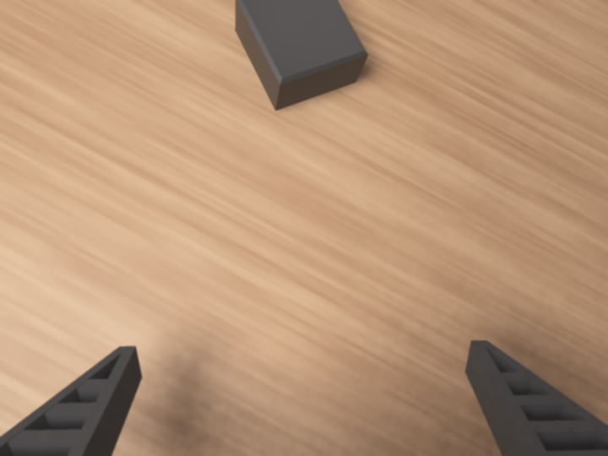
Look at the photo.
<question>In this image, which is closer: pixel (x=148, y=91) or pixel (x=340, y=444)?</question>
<answer>Pixel (x=340, y=444)</answer>
<question>Of pixel (x=15, y=100) and pixel (x=493, y=89), which is a longer way from the camera?</question>
<answer>Pixel (x=493, y=89)</answer>
<question>How far into the scene is the block @ (x=299, y=47), counting from the camera? Roughly is fine.</question>
<answer>16 cm</answer>
<question>Guess how far pixel (x=80, y=121) is from the lens. Roughly is fine.</question>
<answer>16 cm</answer>
